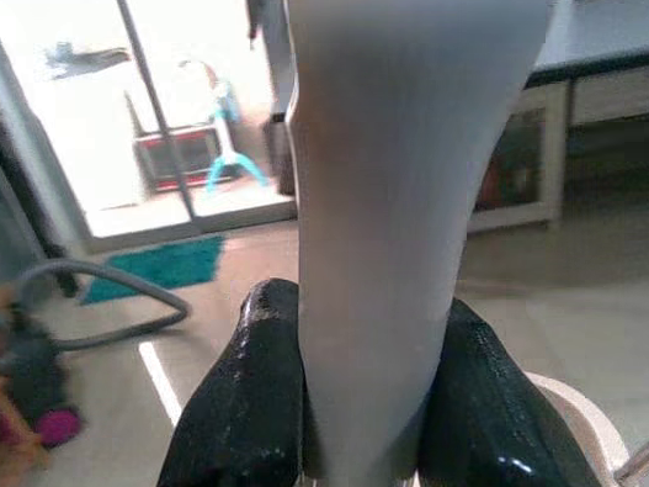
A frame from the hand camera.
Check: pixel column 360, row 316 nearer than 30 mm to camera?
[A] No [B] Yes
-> [A]
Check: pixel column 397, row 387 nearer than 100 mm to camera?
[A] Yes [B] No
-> [A]
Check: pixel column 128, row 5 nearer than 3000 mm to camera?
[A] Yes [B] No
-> [A]
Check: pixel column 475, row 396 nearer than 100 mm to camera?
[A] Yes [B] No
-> [A]
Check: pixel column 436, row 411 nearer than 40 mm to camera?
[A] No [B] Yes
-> [A]
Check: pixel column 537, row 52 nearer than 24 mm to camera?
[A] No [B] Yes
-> [A]
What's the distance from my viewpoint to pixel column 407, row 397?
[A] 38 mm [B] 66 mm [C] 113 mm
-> [B]
